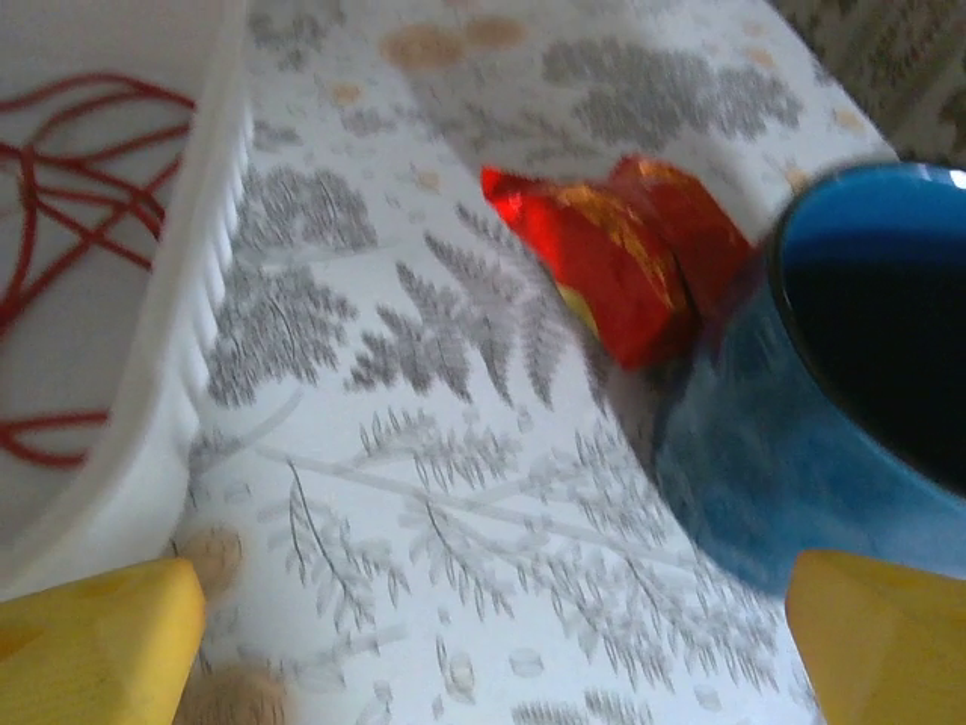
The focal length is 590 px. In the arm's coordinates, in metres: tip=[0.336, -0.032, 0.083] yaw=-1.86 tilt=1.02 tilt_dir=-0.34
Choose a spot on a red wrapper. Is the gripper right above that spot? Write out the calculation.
Red wrapper: pixel (619, 249)
Where the gripper would land: (471, 648)
Gap right in the picture ≈ 0.046 m
Gap up in the picture ≈ 0.111 m
Picture right, in the arm's axes = (cos(yaw), sin(yaw)) = (cos(-1.86), sin(-1.86)) = (-0.285, -0.958)
Picture up, in the arm's axes = (-sin(yaw), cos(yaw)) = (0.958, -0.285)
Move = gap right · picture right + gap up · picture up = 0.046 · (-0.285, -0.958) + 0.111 · (0.958, -0.285) = (0.093, -0.076) m
New position = tip + move = (0.336, -0.032) + (0.093, -0.076) = (0.429, -0.108) m
Length of the move = √(0.093² + (-0.076)²) = 0.120 m
Lined up (within 0.02 m)? 0.120 ≥ 0.02, so no
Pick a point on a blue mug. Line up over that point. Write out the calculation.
Blue mug: pixel (861, 378)
Where the gripper would land: (471, 648)
Gap right in the picture ≈ 0.119 m
Gap up in the picture ≈ 0.071 m
Picture right, in the arm's axes = (cos(yaw), sin(yaw)) = (cos(-1.86), sin(-1.86)) = (-0.285, -0.958)
Picture up, in the arm's axes = (-sin(yaw), cos(yaw)) = (0.958, -0.285)
Move = gap right · picture right + gap up · picture up = 0.119 · (-0.285, -0.958) + 0.071 · (0.958, -0.285) = (0.034, -0.134) m
New position = tip + move = (0.336, -0.032) + (0.034, -0.134) = (0.370, -0.166) m
Length of the move = √(0.034² + (-0.134)²) = 0.138 m
Lined up already (within 0.02 m)? 0.138 ≥ 0.02, so no
